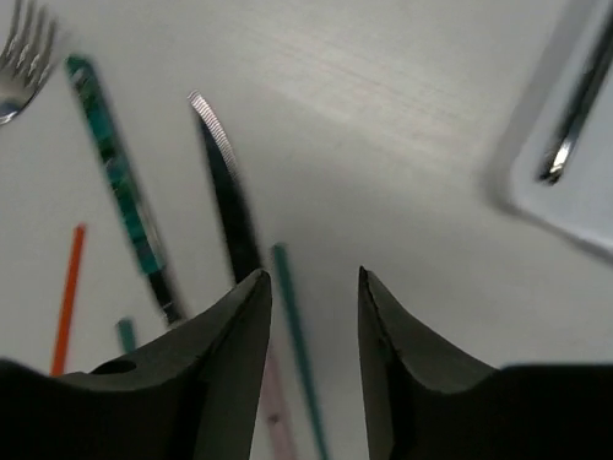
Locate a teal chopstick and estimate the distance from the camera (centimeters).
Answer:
(300, 350), 26.6 centimeters

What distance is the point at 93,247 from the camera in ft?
0.869

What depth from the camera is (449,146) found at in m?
0.241

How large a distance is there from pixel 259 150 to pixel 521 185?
0.136m

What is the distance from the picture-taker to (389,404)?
0.070 meters

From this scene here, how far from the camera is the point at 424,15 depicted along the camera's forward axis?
0.231 meters

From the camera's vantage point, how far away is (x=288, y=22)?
0.237m

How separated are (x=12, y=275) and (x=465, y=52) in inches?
10.56

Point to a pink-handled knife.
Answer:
(221, 166)

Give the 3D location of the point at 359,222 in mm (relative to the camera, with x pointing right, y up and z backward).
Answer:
(28, 4, -251)

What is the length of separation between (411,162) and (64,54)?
0.185 meters

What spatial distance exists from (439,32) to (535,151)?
0.250 feet

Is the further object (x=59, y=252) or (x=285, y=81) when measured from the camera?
(x=59, y=252)

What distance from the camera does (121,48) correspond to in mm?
246

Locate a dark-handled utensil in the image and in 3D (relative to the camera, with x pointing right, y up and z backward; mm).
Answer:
[597, 61], at (143, 83, -226)

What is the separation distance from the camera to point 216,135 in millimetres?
249

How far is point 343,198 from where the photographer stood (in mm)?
250

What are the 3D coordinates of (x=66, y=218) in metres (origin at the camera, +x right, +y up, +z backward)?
(-0.128, 0.006, -0.263)

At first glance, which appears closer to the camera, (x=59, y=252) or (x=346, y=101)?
(x=346, y=101)

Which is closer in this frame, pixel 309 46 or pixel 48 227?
pixel 309 46
